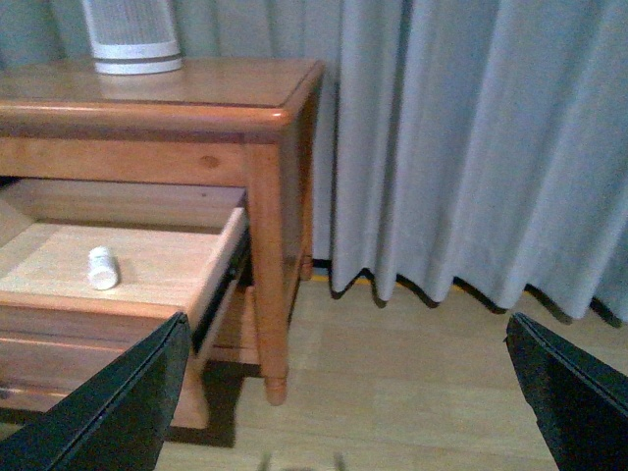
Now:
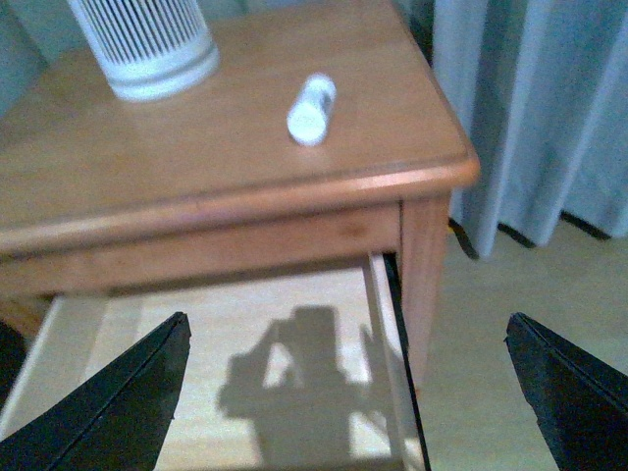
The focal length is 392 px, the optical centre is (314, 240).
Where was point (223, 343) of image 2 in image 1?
[198, 267]
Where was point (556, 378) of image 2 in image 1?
on the gripper
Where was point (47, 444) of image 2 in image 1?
on the gripper
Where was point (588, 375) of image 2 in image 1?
on the gripper
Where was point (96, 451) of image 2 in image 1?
on the gripper
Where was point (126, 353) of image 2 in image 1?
on the gripper
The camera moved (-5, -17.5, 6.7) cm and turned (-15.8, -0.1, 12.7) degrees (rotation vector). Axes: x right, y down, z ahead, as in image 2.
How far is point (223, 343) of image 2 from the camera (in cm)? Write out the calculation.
Same point in image 1: (198, 267)
Lens distortion: small
Corrected for the turn = (198, 267) rotated by (15.8, 0.1, -12.7) degrees = (194, 184)
Parallax in y = 184 - 343 = -159 px
Pixels from centre = 184 - 240 = -56 px
Depth = (focal length * move down - pixels from centre * move ahead) / parallax = (392 * (-17.5) - (-56) * 6.7) / (-159) = (-6860 - (-375.2)) / (-159) = -6484.8 / (-159) = 40.8 cm
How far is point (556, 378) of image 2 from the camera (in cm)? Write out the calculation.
Same point in image 1: it moves with the camera, so can't triangulate
Depth ≈ 8.2 cm
